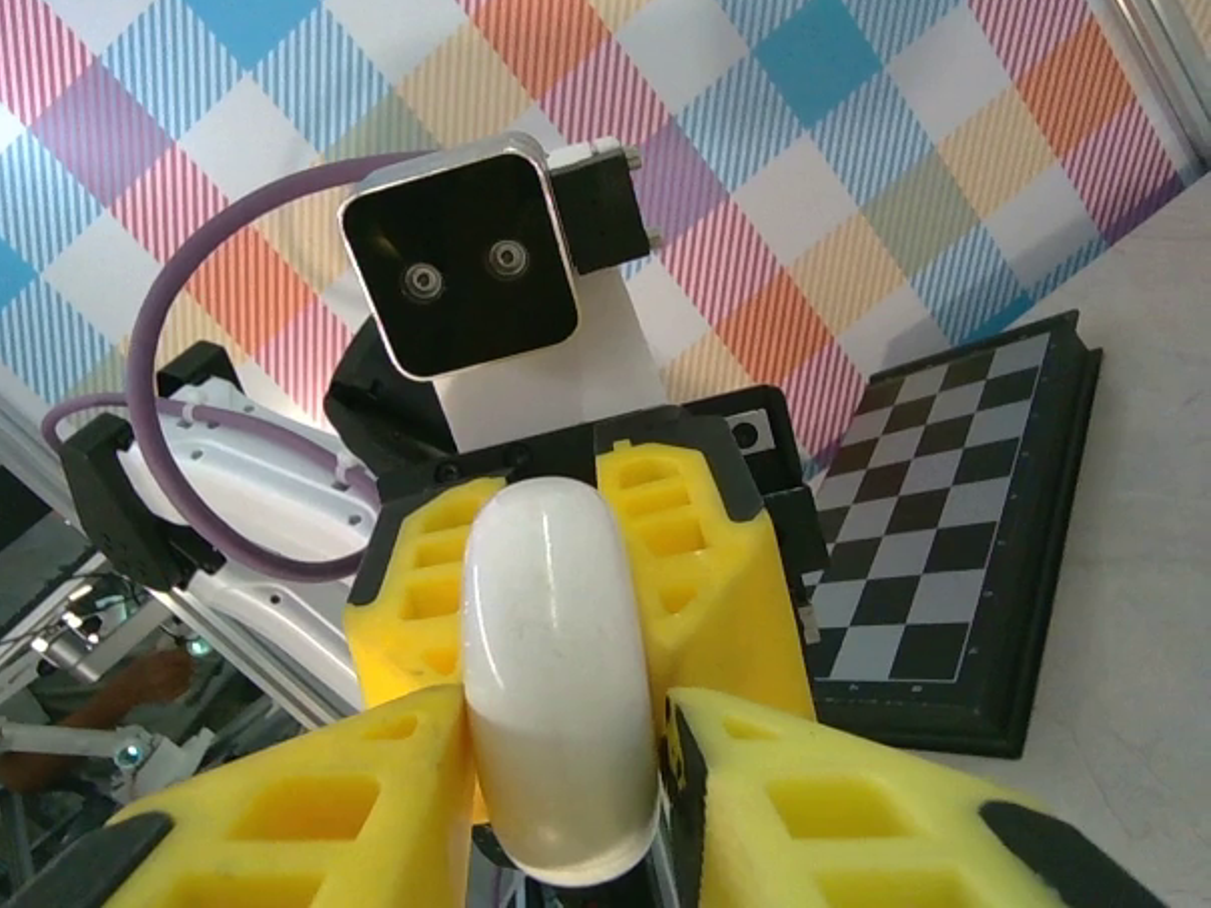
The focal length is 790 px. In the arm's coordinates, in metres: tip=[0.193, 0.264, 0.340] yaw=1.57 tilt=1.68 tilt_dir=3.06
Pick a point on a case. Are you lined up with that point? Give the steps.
Case: at (560, 668)
Spot straight below the gripper: (572, 726)
Gap right in the picture ≈ 0.008 m
Gap up in the picture ≈ -0.008 m (measured in the arm's xy plane; from this camera angle, the point appears above the landing spot)
Picture right, in the arm's axes = (cos(yaw), sin(yaw)) = (cos(1.57), sin(1.57)) = (0.001, 1.000)
Picture up, in the arm's axes = (-sin(yaw), cos(yaw)) = (-1.000, 0.001)
Move = gap right · picture right + gap up · picture up = 0.008 · (0.001, 1.000) + (-0.008) · (-1.000, 0.001) = (0.008, 0.008) m
New position = tip + move = (0.193, 0.264) + (0.008, 0.008) = (0.201, 0.272) m
Distance to move = √(0.008² + 0.008²) = 0.011 m
Lined up (within 0.02 m)? 0.011 < 0.02, so yes
